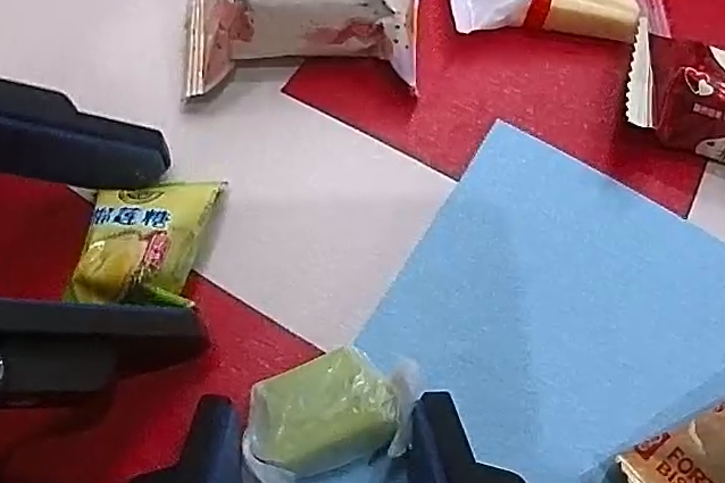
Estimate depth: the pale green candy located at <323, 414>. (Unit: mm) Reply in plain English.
The image puts the pale green candy located at <323, 414> at a depth of 120 mm.
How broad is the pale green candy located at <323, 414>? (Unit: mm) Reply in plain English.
The span of the pale green candy located at <323, 414> from edge to edge is 27 mm.
